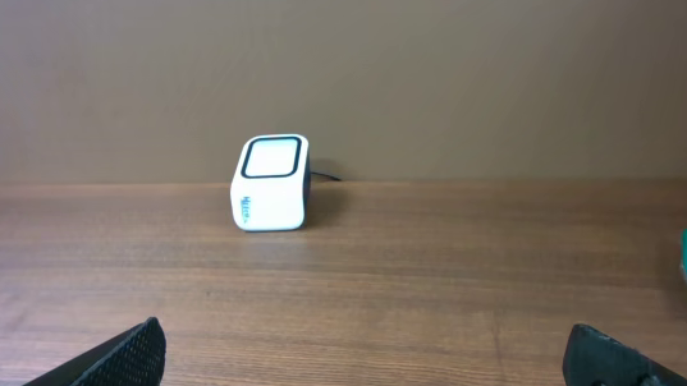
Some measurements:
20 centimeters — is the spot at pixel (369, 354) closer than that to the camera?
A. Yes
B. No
B.
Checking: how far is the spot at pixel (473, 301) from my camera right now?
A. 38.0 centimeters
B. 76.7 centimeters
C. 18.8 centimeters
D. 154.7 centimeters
A.
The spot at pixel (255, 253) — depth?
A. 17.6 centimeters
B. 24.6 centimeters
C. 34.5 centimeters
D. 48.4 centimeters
D.
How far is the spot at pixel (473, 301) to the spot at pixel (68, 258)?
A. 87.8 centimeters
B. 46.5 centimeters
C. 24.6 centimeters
B.
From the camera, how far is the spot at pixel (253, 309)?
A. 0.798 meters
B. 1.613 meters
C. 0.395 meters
C.
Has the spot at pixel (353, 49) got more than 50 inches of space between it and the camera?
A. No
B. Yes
A.
